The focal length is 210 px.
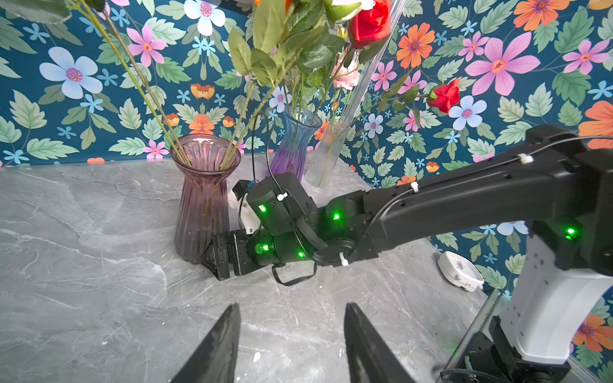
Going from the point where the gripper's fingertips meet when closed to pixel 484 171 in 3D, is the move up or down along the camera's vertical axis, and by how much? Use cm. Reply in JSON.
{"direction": "up", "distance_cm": 7.2}

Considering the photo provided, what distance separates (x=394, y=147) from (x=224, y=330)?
2.829 ft

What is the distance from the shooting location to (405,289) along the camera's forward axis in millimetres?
523

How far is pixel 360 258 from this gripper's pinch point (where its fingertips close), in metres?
0.184

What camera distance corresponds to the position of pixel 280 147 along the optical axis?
1.881ft

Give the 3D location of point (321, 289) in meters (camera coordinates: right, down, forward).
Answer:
(0.057, 0.190, 0.453)

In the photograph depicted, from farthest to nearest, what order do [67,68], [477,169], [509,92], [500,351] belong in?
1. [509,92]
2. [67,68]
3. [500,351]
4. [477,169]

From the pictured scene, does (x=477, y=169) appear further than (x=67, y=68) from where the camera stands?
No

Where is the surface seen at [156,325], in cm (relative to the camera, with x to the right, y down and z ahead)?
(-20.9, 18.7, 32.5)

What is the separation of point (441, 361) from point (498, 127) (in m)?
0.563

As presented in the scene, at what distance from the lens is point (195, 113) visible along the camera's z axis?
0.604 metres

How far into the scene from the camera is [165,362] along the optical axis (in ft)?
0.979

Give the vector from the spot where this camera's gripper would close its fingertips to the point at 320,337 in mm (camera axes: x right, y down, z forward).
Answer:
(48, 191, 290)

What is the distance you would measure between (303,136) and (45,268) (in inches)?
20.27

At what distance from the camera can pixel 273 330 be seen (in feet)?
1.216

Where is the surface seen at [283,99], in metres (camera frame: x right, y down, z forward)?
(-0.037, -0.303, 0.727)

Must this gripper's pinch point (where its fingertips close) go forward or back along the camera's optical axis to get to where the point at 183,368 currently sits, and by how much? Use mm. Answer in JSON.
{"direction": "back", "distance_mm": 38}

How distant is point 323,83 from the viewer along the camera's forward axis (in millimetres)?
449

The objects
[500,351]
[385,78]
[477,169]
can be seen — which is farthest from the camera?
[385,78]

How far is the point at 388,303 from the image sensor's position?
47.9 cm

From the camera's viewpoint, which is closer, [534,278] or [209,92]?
[534,278]

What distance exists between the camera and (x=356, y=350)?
0.082m

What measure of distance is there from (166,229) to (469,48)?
890 millimetres

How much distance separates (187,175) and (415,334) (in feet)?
1.718

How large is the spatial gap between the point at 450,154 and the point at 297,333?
0.666 meters

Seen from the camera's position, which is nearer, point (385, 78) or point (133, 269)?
point (133, 269)

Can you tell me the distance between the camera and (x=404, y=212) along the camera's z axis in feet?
0.740
